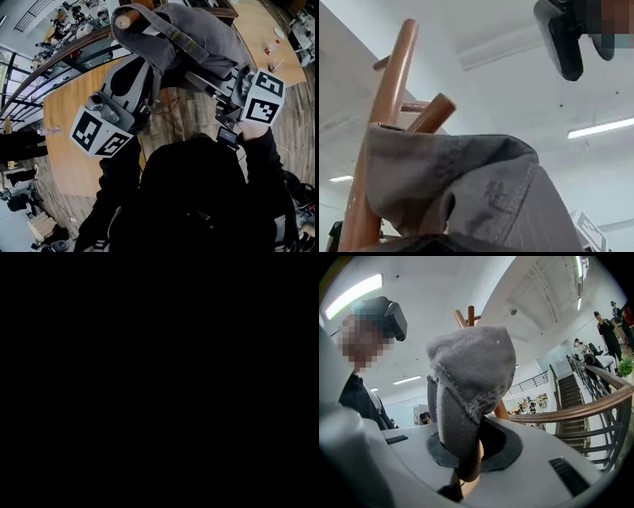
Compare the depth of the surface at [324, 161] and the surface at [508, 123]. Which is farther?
the surface at [324, 161]

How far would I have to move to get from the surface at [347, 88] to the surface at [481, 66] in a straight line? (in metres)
around 1.93 m

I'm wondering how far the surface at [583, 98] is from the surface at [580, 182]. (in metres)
around 1.58 m

